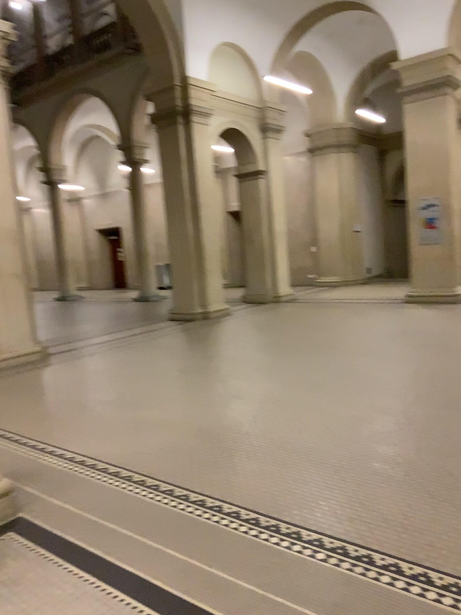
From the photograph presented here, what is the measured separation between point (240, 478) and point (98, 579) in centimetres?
110

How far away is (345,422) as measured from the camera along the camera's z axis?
394 cm

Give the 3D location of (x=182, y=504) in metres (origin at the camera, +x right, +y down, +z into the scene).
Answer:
(-0.27, 1.15, 2.88)

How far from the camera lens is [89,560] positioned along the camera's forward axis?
2424 millimetres

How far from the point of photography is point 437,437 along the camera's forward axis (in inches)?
139

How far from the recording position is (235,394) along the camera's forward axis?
16.0 feet

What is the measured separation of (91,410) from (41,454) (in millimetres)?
880

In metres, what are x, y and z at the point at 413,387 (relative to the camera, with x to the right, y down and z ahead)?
(1.67, 0.78, 4.64)

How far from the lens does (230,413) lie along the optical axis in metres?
4.38

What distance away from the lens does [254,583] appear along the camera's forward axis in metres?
2.17

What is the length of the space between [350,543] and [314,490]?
1.78ft

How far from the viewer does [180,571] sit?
228 cm

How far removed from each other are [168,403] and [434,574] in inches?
117

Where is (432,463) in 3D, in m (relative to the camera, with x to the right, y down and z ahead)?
(1.25, 1.00, 3.14)

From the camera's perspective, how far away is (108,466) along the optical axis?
11.4 feet

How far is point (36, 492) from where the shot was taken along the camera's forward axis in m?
3.18
